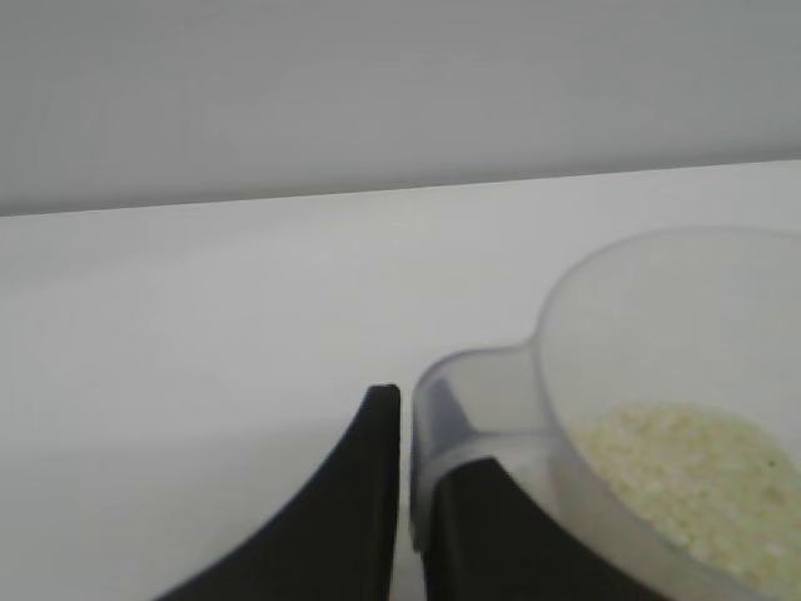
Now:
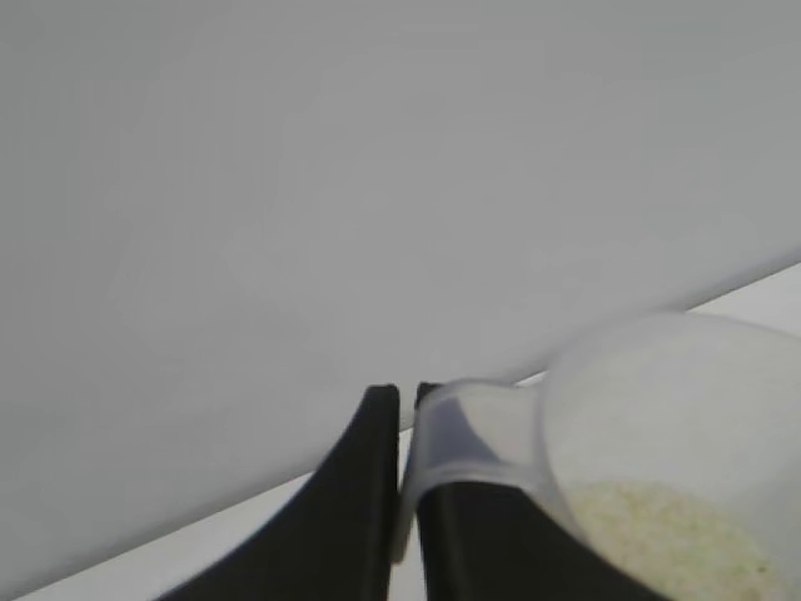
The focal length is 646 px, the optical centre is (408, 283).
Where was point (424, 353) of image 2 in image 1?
[686, 87]
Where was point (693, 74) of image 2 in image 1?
out of view
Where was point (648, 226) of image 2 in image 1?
out of view
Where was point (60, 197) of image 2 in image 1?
out of view
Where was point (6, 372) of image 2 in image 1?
out of view
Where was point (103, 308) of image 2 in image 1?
out of view
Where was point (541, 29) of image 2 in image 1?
out of view
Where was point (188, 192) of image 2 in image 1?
out of view
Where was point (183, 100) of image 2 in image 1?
out of view
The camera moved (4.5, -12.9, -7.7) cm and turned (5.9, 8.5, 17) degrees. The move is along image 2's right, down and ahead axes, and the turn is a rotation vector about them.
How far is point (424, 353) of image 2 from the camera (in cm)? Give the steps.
Same point in image 1: (686, 87)
Lens distortion: small
Corrected for the turn = (686, 87) rotated by (-5.9, -8.5, -17) degrees = (520, 110)
Parallax in y = 110 - 353 = -243 px
Pixels from centre = 110 - 283 = -173 px
Depth = (focal length × move down - pixels from centre × move ahead) / parallax = (646 × (-12.9) - (-173) × (-7.7)) / (-243) = (-8333.4 - 1332.1) / (-243) = -9665.5 / (-243) = 39.8 cm
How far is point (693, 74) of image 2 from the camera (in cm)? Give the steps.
Same point in image 1: out of view, so can't triangulate
Depth by eye ≈ 39.0 cm
